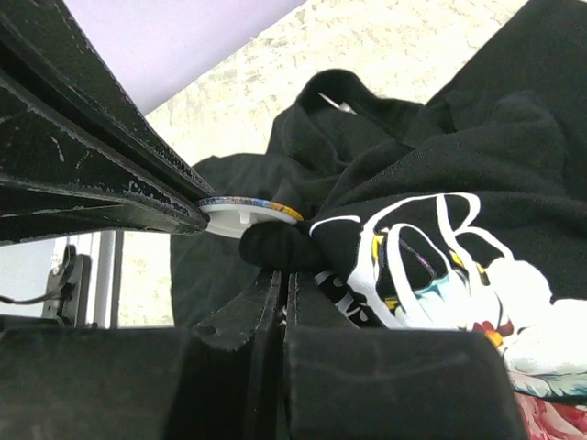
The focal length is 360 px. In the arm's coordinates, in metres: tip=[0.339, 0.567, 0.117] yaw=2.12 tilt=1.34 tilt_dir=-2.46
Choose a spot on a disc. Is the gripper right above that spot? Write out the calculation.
Disc: pixel (233, 214)
Where the gripper would land: (287, 262)
Error right in the picture ≈ 0.002 m
Error up in the picture ≈ 0.006 m
Picture right, in the arm's axes = (cos(yaw), sin(yaw)) = (cos(2.12), sin(2.12)) = (-0.522, 0.853)
Picture up, in the arm's axes = (-sin(yaw), cos(yaw)) = (-0.853, -0.522)
Move = error right × picture right + error up × picture up = 0.002 × (-0.522, 0.853) + 0.006 × (-0.853, -0.522) = (-0.006, -0.001) m
Target = tip + move = (0.339, 0.567) + (-0.006, -0.001) = (0.333, 0.566) m
Length of the move = √((-0.006)² + (-0.001)²) = 0.006 m
Lined up (within 0.02 m)? 0.006 < 0.02, so yes
